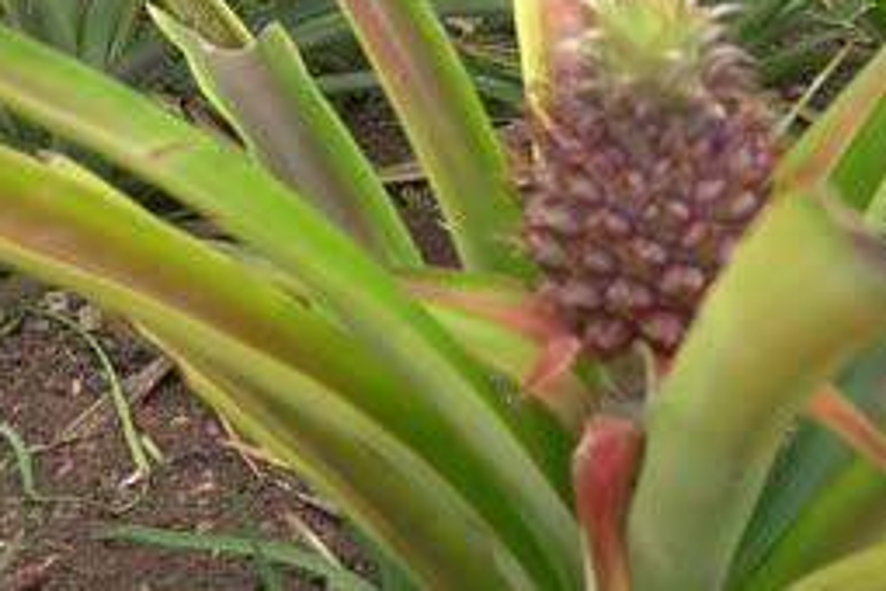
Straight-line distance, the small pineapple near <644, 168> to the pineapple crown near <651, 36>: 0.050 metres.
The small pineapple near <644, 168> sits 0.974 metres from the camera.
